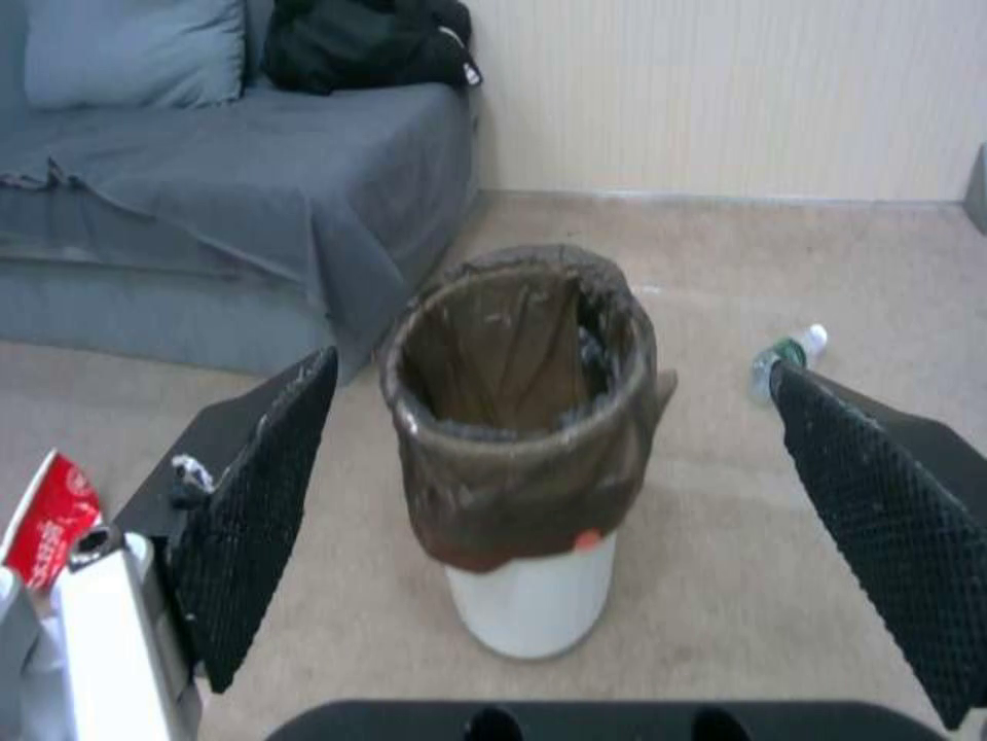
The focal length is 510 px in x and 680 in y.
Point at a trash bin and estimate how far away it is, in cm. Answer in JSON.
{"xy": [524, 453], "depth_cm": 39.0}
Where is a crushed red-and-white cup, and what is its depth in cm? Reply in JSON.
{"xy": [50, 520], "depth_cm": 68.7}
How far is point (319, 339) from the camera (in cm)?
86.4
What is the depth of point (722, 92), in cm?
119.6
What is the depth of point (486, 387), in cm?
62.6
